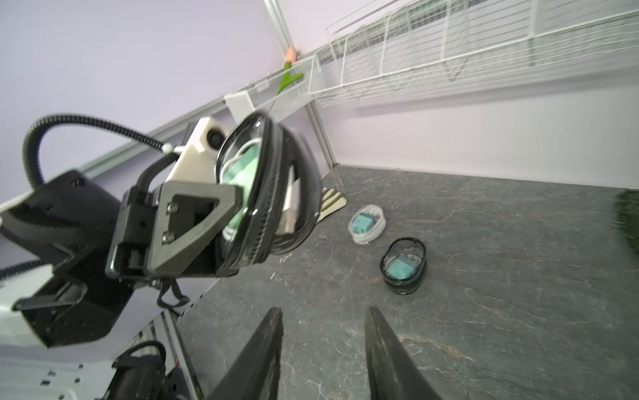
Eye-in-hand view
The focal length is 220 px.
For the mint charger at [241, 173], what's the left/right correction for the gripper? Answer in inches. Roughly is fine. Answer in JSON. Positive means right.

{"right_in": -2}

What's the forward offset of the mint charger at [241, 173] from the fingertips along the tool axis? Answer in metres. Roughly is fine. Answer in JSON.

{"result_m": 0.08}

